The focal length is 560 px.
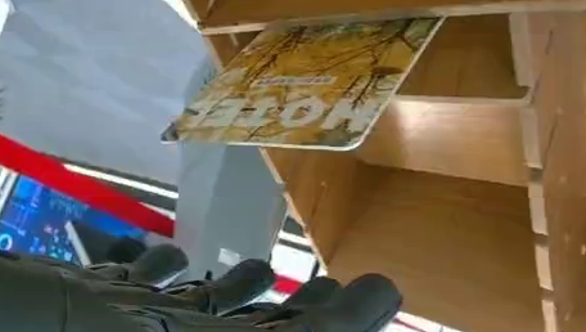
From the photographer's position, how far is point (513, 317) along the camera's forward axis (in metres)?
0.215

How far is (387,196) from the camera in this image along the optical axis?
0.261 m

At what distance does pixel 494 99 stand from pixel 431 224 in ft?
0.368

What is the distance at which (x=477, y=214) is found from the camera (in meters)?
0.237

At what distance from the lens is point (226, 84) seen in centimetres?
14.3

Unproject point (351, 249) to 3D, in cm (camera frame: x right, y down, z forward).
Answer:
(2.6, 3.8, 26.0)

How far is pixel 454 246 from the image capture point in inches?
9.29

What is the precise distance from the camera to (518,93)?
138mm

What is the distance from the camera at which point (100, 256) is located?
109.0cm

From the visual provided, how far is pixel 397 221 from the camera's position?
0.830ft

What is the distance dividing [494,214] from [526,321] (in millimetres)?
43

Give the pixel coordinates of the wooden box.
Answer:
[584, 167]

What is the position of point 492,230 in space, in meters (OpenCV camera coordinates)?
(0.079, 0.026, 0.232)
